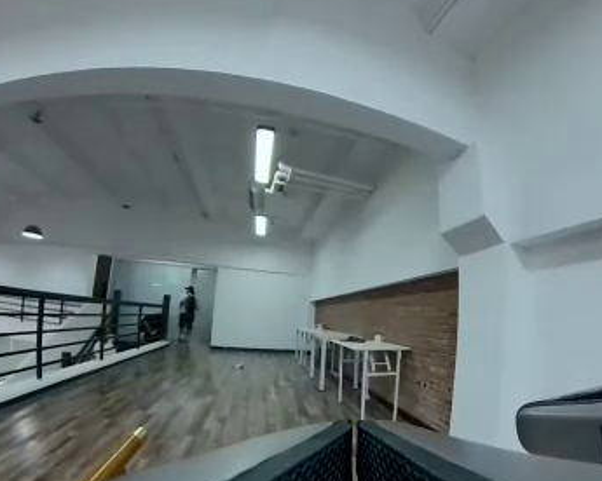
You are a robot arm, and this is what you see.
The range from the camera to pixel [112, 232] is 5.75 m.
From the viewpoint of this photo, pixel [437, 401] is 1.68 m away.
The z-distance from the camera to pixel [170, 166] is 4.29 m.
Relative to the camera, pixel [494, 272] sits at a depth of 1.25 m.
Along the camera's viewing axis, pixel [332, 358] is 4.36 m out.
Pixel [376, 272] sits 3.01 m from the camera.
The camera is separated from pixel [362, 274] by 3.44 m.
